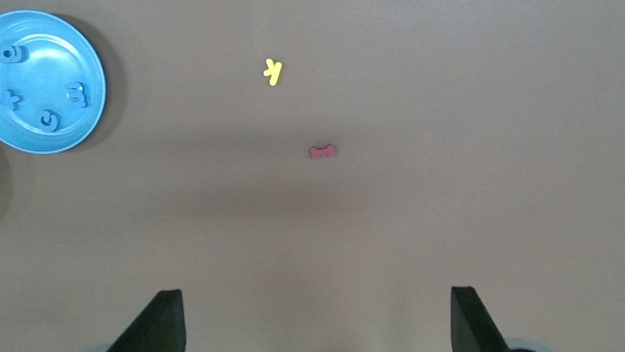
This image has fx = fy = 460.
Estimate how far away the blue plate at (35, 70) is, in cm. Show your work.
True size ≈ 19.7 cm
Edges: (37, 12), (37, 153)
Size in the image = 153 - 12 = 141 px
Depth = focal length × true size / size in the image = 460 × 19.7 / 141 = 64.3 cm
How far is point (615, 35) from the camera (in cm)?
61.1
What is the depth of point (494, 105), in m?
0.63
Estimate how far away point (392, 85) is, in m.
0.63
